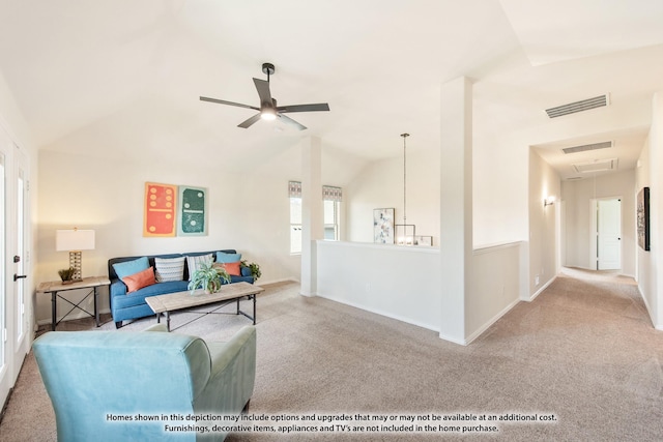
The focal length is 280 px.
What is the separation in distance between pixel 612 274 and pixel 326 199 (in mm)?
7047

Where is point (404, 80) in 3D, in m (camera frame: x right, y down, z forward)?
(0.83, -1.59, 3.20)

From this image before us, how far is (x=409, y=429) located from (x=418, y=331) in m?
1.63

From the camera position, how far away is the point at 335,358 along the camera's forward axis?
274 cm

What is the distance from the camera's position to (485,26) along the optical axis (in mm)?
2320

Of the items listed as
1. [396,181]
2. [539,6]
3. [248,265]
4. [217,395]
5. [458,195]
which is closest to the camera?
[217,395]

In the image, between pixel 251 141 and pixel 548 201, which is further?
pixel 548 201

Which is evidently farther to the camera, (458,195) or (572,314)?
(572,314)

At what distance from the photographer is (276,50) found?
272 cm

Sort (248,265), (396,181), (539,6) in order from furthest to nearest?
(396,181) > (248,265) > (539,6)

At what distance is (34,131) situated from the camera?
310 cm

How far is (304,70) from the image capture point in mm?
3055

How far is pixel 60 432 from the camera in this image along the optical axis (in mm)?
1408

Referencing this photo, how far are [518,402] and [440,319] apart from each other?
122 cm

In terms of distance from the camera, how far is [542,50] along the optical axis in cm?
256

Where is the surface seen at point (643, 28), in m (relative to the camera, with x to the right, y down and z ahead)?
(2.47, -1.52, 2.24)

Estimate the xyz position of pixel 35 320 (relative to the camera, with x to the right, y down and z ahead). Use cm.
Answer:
(-366, 123, 350)

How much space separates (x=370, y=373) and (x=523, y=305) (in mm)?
3212

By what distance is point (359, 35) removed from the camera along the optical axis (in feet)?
8.15

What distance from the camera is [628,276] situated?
6457mm

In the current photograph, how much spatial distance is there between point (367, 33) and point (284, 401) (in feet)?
10.1

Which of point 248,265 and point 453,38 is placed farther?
point 248,265

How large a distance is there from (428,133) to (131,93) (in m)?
4.38
